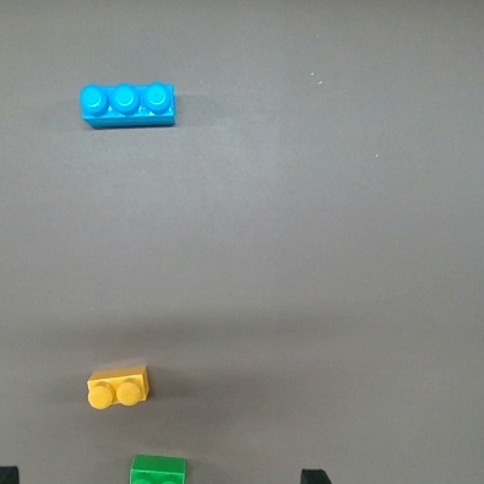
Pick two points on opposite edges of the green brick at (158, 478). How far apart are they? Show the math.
Actual size: about 6.1 cm
Opposite edges: (130, 477), (183, 479)
Size in the image = sqrt((183 - 130)^2 + (479 - 477)^2) = 53 px
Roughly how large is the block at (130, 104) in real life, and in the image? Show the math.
Actual size: about 9.3 cm
Opposite edges: (81, 107), (174, 103)
Size in the image = sqrt((174 - 81)^2 + (107 - 103)^2) = 93 px
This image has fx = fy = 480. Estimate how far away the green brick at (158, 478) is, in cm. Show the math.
Distance = focal length * actual size / size in the image = 480 * 6.1 / 53 = 55.2 cm
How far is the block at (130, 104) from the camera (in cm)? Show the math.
Distance = focal length * actual size / size in the image = 480 * 9.3 / 93 = 48.0 cm
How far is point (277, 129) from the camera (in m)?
0.518
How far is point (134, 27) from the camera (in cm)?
50.1
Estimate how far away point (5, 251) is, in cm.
53.9
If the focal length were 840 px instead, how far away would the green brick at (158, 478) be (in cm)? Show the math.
Distance = focal length * actual size / size in the image = 840 * 6.1 / 53 = 96.7 cm
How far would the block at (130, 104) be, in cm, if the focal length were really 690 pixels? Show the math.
Distance = focal length * actual size / size in the image = 690 * 9.3 / 93 = 69.0 cm
